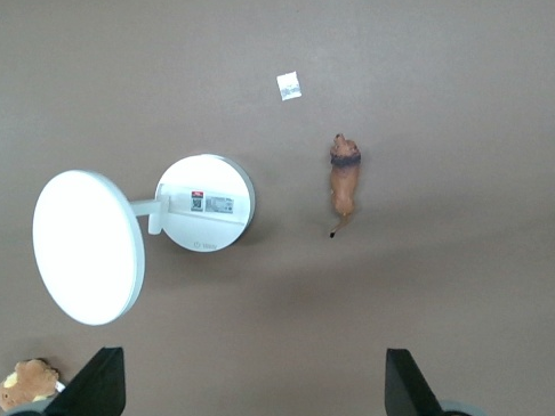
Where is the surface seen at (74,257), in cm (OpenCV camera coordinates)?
(-15.5, 3.7, 34.0)

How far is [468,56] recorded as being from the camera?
505 millimetres

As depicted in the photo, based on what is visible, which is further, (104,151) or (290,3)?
(104,151)

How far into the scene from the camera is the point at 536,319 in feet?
1.796

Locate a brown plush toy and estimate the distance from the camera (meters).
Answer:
[27,382], 0.613 meters

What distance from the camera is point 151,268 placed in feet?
1.949

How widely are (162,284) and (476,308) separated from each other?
0.406 meters

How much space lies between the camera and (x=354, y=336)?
57.7 cm

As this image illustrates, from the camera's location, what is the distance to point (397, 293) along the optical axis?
0.561 meters

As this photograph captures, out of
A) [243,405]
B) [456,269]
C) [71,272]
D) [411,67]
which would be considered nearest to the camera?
[71,272]

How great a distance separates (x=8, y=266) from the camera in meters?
0.616

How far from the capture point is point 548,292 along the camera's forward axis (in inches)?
21.26

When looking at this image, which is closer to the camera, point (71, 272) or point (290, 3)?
point (71, 272)

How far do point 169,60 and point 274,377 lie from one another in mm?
434

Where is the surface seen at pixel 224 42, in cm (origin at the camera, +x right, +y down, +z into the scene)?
(-6.5, -20.2, 53.3)

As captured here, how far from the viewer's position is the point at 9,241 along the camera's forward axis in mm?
610

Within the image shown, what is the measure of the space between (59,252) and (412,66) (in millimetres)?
421

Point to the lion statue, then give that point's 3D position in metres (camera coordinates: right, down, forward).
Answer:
(345, 182), at (0.075, -0.028, 0.490)

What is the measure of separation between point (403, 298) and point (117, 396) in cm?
46.9
